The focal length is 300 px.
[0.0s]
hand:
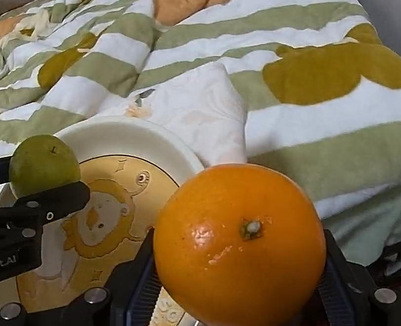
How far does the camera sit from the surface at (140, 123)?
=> About 0.213 metres.
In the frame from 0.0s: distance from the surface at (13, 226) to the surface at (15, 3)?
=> About 1.404 metres.
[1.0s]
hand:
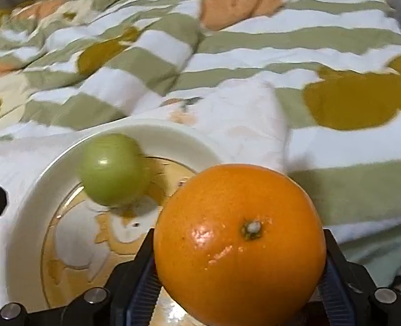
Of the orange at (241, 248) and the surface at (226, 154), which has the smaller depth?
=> The orange at (241, 248).
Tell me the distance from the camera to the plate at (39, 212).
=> About 0.233 metres.
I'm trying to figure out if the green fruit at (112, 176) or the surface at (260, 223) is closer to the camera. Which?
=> The surface at (260, 223).
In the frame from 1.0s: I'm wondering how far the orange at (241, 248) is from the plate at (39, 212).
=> About 0.215 metres.
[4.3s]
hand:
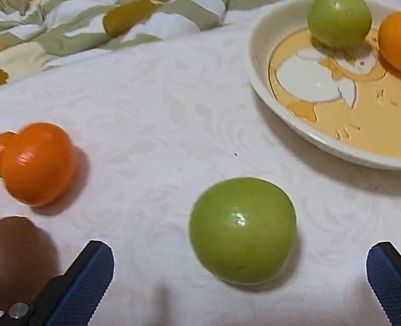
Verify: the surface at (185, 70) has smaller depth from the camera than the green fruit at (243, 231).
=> No.
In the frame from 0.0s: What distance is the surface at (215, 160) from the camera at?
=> About 0.210 metres.
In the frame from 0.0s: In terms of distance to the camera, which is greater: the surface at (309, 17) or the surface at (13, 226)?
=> The surface at (309, 17).
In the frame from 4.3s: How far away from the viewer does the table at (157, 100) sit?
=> About 0.234 metres.
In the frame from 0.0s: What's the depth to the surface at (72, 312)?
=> About 0.068 metres.
